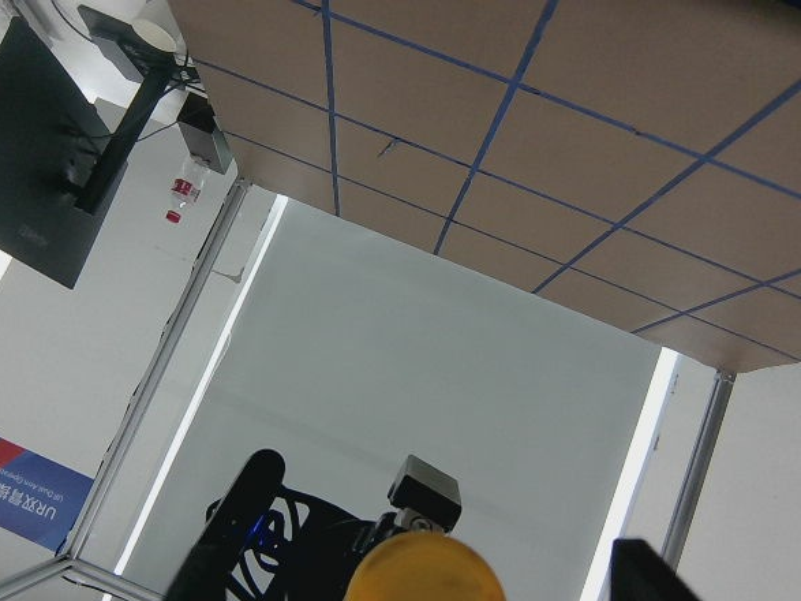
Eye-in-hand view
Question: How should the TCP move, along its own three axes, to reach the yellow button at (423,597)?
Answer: right: 0.1 in, down: 0.2 in, back: 0.4 in

